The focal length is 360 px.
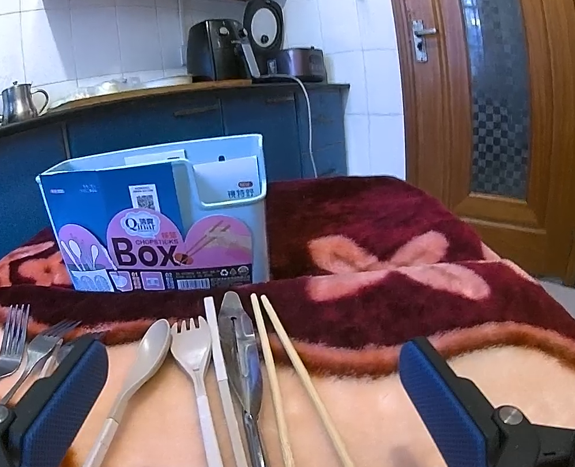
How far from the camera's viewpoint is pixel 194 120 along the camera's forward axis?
0.887m

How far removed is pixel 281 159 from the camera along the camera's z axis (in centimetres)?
122.4

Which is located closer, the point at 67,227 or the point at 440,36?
the point at 67,227

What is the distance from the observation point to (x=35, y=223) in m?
0.584

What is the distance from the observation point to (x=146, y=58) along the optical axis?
122.2cm

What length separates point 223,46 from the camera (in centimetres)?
114.9

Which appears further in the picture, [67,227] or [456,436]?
[67,227]

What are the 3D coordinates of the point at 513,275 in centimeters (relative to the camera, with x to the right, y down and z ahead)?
(18.5, 3.3, 24.4)

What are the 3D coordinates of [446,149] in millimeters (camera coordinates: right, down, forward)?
(661, -346, 1331)

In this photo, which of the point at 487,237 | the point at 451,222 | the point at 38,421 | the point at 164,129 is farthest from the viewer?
the point at 487,237

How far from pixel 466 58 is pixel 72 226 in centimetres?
143.1

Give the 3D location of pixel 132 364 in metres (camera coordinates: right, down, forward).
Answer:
(-0.090, 0.078, 0.183)

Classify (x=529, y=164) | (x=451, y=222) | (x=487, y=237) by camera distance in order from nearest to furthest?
(x=451, y=222)
(x=529, y=164)
(x=487, y=237)

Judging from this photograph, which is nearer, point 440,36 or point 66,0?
point 66,0

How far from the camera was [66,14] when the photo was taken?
35.45 inches

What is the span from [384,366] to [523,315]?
11.0 centimetres

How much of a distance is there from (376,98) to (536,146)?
723 millimetres

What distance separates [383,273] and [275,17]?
5.298 ft

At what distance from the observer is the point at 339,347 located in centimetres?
19.5

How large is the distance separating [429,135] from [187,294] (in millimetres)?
1353

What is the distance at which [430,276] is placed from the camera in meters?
0.258

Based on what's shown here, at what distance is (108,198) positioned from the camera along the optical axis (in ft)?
0.762

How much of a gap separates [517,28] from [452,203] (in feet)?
2.620
